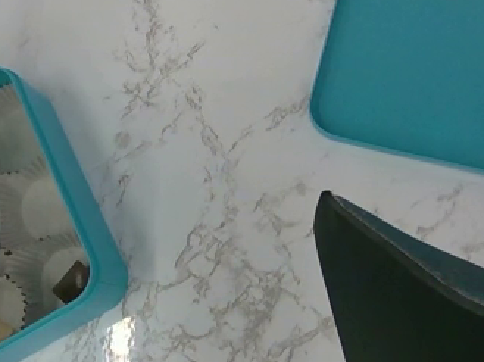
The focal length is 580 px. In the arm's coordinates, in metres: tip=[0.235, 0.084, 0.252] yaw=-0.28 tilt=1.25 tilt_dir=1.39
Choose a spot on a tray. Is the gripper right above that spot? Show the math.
Tray: at (478, 50)
Spot straight below the gripper: (265, 291)
Error right in the picture ≈ 0.152 m
Error up in the picture ≈ 0.149 m
Picture right, in the arm's axes = (cos(yaw), sin(yaw)) = (cos(-0.28), sin(-0.28)) = (0.961, -0.276)
Picture up, in the arm's axes = (-sin(yaw), cos(yaw)) = (0.276, 0.961)
Move = error right × picture right + error up × picture up = 0.152 × (0.961, -0.276) + 0.149 × (0.276, 0.961) = (0.187, 0.101) m
Target = tip + move = (0.235, 0.084) + (0.187, 0.101) = (0.422, 0.185) m
Distance to move = √(0.187² + 0.101²) = 0.213 m
Lined up (within 0.02 m)? 0.213 ≥ 0.02, so no
